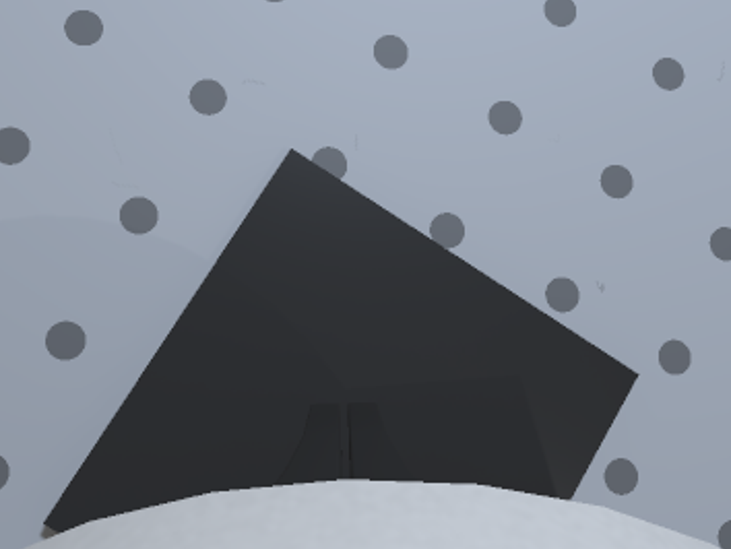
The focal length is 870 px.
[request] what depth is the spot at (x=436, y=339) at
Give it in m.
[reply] Around 0.139 m.
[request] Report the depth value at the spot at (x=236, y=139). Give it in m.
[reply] Around 0.140 m.
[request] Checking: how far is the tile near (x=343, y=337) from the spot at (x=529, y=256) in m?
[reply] Around 0.035 m.
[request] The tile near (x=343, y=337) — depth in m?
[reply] Around 0.136 m.
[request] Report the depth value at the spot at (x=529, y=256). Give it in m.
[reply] Around 0.146 m.
